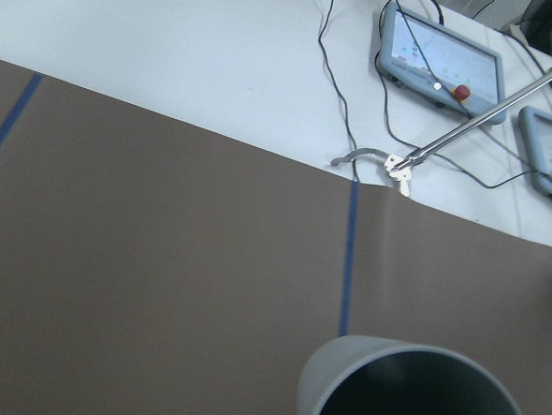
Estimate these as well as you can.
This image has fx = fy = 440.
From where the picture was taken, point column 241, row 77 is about 73 cm away.
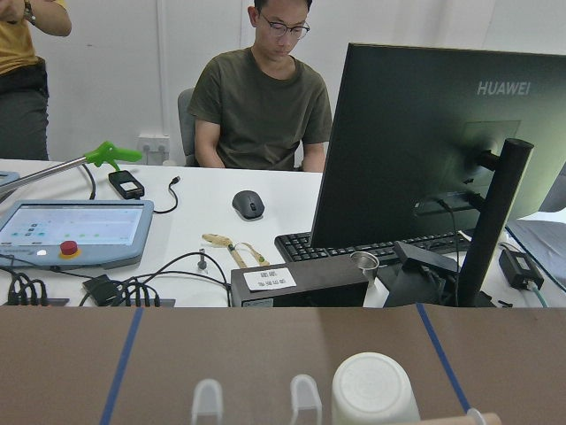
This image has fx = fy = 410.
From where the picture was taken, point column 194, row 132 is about 151 cm away.
